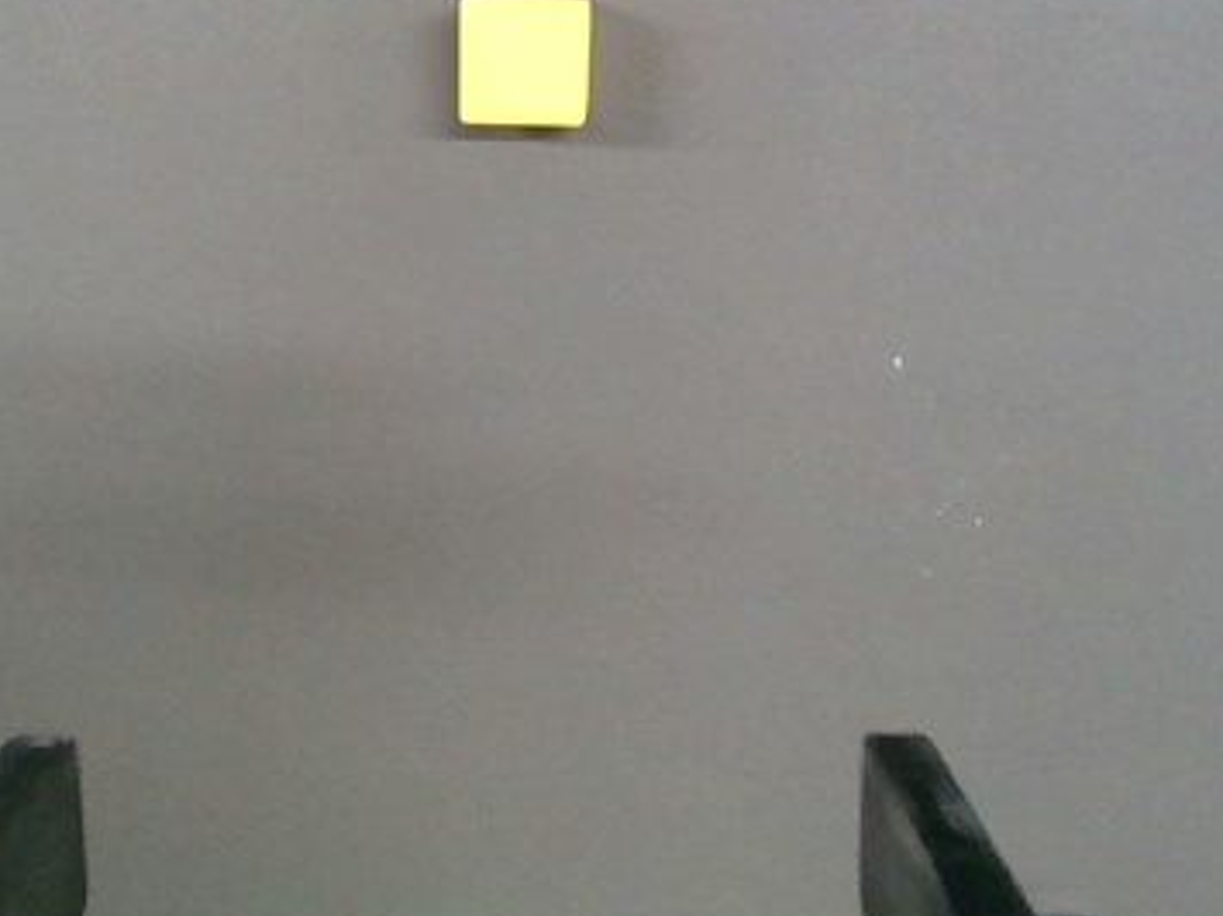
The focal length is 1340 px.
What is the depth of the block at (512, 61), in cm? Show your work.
Real span: about 5.5 cm
Opposite edges: (456, 61), (594, 61)
Apparent span = 594 - 456 = 138 px
Depth = focal length * real span / apparent span = 1340 * 5.5 / 138 = 53.4 cm
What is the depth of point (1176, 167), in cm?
56.7
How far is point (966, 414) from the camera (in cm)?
59.8
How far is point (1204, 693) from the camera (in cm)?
62.0
